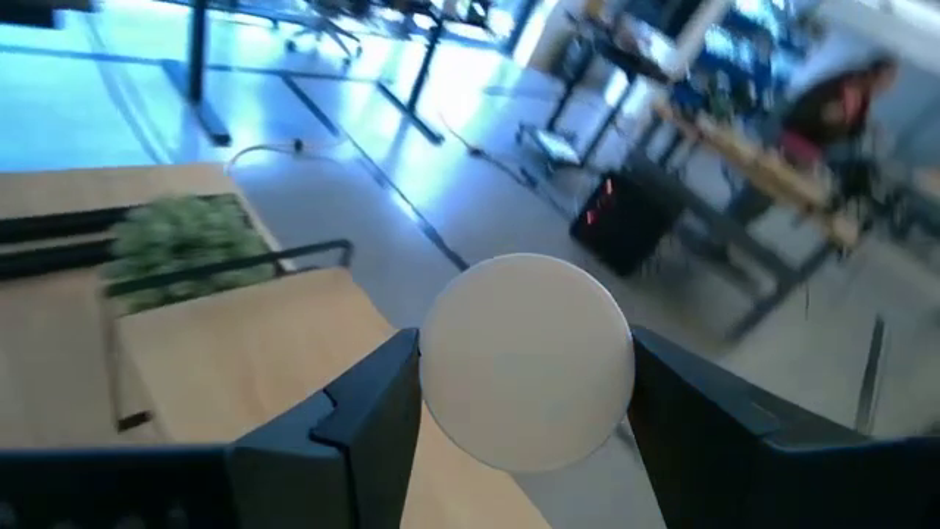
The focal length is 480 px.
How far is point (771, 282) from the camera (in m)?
3.17
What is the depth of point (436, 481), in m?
0.36
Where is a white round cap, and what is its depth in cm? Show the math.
Location: (526, 346)
Edges: (527, 254), (527, 470)
Apparent span = 470 - 254 = 216 px
Real span ~ 4.3 cm
Distance from the camera = focal length * real span / apparent span = 480 * 4.3 / 216 = 9.6 cm
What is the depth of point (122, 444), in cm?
42.0
